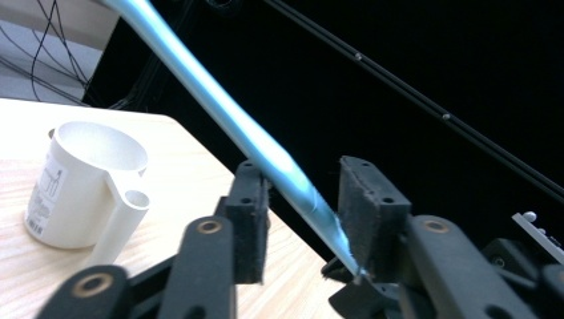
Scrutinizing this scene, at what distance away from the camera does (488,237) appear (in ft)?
3.096

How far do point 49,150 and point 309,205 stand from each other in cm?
22.8

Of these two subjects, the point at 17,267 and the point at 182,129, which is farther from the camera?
the point at 182,129

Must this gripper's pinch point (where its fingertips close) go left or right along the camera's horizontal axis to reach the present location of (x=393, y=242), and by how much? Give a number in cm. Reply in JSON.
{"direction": "right", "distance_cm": 2.0}

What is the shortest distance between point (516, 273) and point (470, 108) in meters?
0.907

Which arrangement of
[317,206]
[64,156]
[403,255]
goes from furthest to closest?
[64,156], [317,206], [403,255]

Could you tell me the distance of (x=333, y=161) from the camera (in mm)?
1074

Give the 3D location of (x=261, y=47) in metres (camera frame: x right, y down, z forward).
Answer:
(-0.080, -0.437, 1.118)

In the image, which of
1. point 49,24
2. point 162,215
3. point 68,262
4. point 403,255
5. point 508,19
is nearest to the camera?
point 403,255

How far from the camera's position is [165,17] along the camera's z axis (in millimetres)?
1187

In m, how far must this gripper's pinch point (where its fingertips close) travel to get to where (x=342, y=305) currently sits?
0.063

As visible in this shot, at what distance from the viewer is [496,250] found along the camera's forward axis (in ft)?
0.601

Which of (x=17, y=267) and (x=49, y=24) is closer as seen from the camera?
(x=17, y=267)

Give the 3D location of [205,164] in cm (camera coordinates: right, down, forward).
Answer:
(-14.3, 0.8, 54.3)

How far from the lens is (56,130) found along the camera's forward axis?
226 millimetres

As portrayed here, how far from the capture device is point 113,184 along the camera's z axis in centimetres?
21.8

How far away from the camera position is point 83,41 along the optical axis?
1.374m

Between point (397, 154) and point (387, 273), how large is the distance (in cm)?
99.3

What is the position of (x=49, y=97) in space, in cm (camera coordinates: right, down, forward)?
(-112.7, -30.2, 139.0)

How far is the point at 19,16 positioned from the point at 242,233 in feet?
5.317

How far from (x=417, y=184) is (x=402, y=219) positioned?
101.7cm

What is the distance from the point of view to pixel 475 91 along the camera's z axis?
90.4cm

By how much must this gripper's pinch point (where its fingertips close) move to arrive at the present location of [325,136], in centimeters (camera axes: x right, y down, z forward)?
(15.1, -9.5, 96.1)

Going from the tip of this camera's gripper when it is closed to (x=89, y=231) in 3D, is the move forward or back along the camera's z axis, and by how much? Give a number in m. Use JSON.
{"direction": "forward", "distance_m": 0.138}

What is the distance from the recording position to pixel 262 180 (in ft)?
0.289

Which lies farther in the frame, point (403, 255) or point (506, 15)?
point (506, 15)

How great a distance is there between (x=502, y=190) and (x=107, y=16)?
1.791 m
